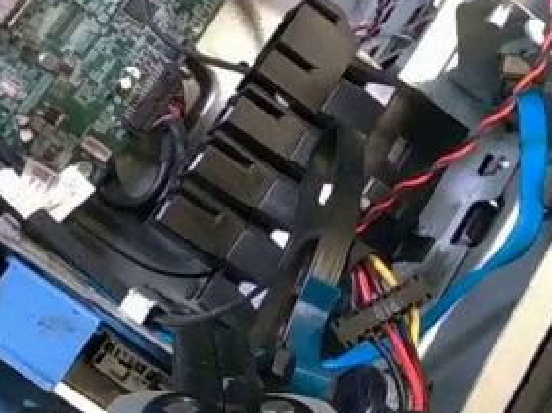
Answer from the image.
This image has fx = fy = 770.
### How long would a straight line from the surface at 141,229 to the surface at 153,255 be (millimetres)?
12 millimetres

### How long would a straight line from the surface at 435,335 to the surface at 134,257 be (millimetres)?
146 millimetres

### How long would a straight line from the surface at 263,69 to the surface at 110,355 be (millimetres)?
120 millimetres

